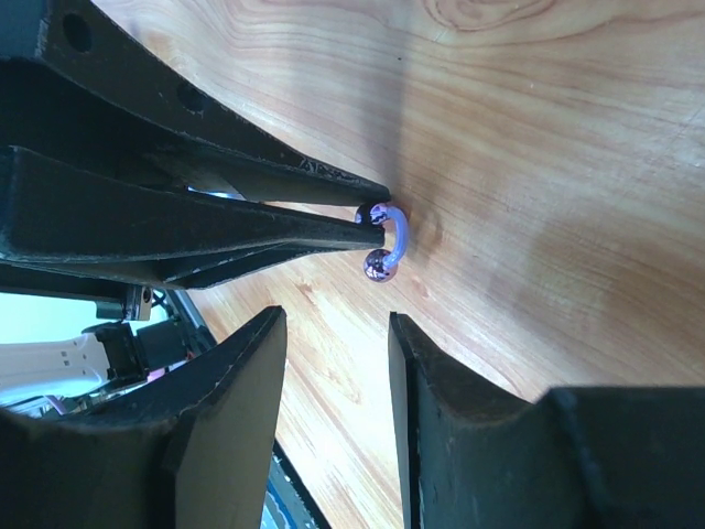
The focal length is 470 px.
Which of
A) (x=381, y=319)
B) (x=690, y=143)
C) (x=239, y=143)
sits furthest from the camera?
(x=381, y=319)

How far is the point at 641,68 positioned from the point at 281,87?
0.18 m

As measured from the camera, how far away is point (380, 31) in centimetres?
16.2

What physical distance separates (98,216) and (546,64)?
0.11 m

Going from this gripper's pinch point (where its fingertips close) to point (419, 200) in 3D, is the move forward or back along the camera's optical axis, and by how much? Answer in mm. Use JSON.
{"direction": "forward", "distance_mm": 19}

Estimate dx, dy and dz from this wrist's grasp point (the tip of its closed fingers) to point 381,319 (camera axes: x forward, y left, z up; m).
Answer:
(0.065, -0.019, -0.008)

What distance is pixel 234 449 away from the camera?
0.285 feet

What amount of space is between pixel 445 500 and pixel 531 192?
9.1 cm

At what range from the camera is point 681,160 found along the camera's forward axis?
0.10 m

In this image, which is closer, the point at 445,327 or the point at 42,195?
the point at 42,195

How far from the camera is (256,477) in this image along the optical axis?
10.5 cm

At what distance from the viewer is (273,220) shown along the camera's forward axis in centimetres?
14.6

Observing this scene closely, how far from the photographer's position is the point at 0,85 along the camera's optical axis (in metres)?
0.10

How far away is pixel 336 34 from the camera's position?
184mm

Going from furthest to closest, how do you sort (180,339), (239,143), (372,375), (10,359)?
(180,339) → (10,359) → (372,375) → (239,143)

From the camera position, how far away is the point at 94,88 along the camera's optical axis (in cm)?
10.5

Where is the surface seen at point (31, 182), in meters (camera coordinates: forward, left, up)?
(0.093, 0.064, 0.016)

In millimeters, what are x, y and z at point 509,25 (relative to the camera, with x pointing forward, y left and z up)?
(120, -40, 61)

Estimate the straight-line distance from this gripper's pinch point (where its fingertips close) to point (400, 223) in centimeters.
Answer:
4.4

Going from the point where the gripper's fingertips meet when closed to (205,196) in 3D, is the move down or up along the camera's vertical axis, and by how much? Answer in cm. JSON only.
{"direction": "up", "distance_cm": 3.6}

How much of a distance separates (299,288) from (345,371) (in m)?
0.06

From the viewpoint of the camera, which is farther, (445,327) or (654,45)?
(445,327)

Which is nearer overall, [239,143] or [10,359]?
[239,143]

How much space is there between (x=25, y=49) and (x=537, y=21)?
11.3 cm

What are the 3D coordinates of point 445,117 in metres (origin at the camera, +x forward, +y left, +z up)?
(0.147, -0.029, 0.046)

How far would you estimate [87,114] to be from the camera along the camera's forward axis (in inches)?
4.46

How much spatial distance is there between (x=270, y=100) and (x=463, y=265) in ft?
0.49
